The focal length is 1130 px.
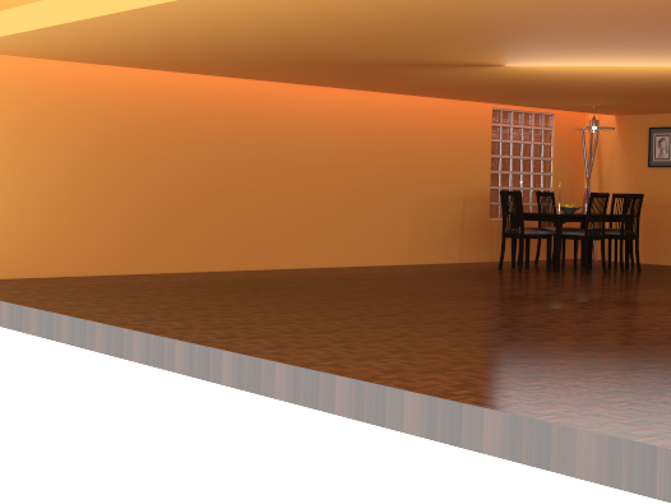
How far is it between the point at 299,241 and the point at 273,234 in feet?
1.03

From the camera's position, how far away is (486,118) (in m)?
12.4

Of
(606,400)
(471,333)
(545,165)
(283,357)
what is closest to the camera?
(606,400)

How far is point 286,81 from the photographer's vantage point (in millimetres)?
9916

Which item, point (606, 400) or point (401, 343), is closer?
point (606, 400)

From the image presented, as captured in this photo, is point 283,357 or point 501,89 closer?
point 283,357

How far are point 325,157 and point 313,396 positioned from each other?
631 cm

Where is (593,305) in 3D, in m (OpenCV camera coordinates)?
(1.82, 0.38, 7.97)

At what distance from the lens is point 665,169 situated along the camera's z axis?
12.7 meters

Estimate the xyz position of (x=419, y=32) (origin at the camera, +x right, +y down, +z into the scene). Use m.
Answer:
(0.49, -1.30, 6.63)

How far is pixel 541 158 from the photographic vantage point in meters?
13.1

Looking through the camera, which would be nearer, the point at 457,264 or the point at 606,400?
the point at 606,400

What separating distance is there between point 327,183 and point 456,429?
6.94 metres

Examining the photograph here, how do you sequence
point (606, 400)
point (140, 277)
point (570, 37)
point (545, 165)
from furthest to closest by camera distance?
point (545, 165) → point (140, 277) → point (570, 37) → point (606, 400)

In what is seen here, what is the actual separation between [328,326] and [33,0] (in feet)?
13.9

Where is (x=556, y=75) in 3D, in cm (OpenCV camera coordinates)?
(175, -139, 889)

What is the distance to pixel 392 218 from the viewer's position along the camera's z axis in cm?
1161

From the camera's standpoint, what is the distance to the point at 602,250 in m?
11.3

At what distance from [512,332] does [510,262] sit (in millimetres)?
6395

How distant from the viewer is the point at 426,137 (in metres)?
11.9

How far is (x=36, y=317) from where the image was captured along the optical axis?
696 cm

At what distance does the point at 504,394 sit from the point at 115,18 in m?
3.33

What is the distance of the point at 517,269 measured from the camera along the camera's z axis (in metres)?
11.4
